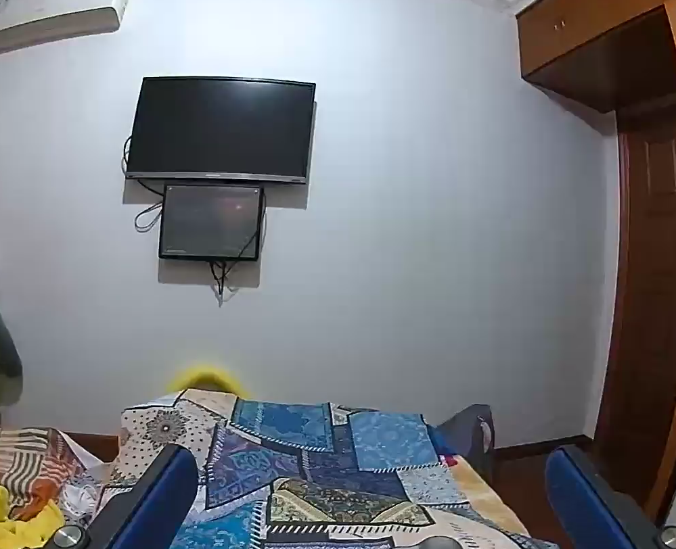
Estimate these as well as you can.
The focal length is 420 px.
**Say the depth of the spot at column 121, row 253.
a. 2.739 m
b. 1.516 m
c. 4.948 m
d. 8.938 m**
b

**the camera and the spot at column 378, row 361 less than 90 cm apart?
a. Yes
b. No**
b

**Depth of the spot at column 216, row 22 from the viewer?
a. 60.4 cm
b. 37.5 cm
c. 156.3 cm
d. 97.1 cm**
c

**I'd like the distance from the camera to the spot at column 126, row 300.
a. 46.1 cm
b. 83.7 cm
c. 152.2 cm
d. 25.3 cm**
c

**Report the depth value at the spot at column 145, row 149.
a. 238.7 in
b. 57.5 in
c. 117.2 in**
b

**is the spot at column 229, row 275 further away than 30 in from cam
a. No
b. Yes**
b

